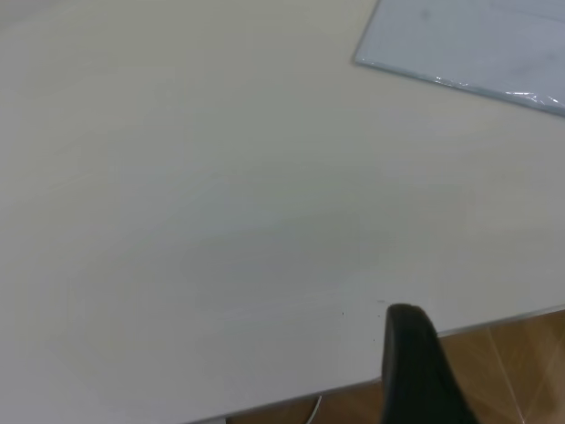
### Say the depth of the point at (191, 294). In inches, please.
The camera is 18.5 in from the point at (191, 294).

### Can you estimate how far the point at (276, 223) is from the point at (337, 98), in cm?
roughly 14.4 cm

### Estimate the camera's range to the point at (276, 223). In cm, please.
The depth is 49.2 cm.

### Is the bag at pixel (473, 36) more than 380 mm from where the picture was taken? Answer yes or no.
yes

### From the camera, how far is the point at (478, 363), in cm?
That's 125.2 cm.

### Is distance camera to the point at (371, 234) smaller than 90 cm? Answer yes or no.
yes

